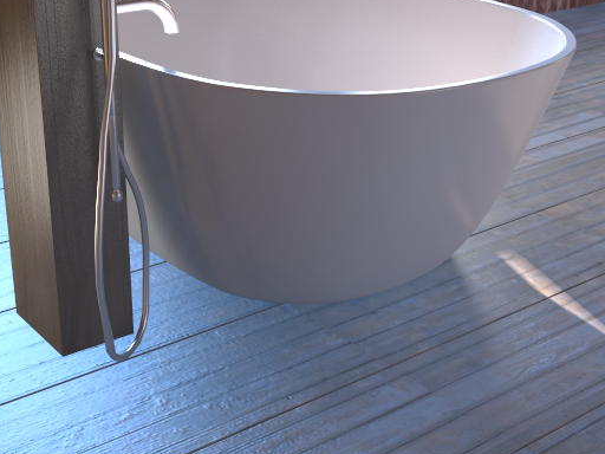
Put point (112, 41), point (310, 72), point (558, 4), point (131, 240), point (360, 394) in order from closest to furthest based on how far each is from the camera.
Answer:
point (112, 41), point (360, 394), point (131, 240), point (310, 72), point (558, 4)

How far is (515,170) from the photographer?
3.61m

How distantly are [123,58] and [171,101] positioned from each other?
176 millimetres

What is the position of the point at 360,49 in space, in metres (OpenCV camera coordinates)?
(0.19, -0.57, 3.39)

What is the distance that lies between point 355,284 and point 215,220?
1.27ft

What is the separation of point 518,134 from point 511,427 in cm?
70

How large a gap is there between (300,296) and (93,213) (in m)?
0.56

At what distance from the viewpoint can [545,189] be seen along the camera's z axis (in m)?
3.45

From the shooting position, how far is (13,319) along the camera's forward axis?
2.59 metres

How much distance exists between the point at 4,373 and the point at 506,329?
1.21 m

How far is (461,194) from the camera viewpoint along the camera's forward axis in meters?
2.50

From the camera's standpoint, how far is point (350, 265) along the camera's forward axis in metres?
2.51

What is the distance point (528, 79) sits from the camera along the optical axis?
2354 millimetres

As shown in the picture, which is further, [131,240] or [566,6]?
[566,6]

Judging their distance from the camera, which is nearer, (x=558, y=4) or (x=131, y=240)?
(x=131, y=240)

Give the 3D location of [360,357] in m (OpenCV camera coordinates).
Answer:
(0.14, 0.31, 2.46)

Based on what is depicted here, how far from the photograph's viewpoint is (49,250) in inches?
92.5

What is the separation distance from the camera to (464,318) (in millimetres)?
2645

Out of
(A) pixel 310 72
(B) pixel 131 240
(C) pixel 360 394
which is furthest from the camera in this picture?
(A) pixel 310 72

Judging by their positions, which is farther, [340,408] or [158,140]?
[158,140]

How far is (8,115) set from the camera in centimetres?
235

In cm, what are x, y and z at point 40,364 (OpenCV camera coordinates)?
(-60, 32, 240)

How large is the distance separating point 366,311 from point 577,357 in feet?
1.71
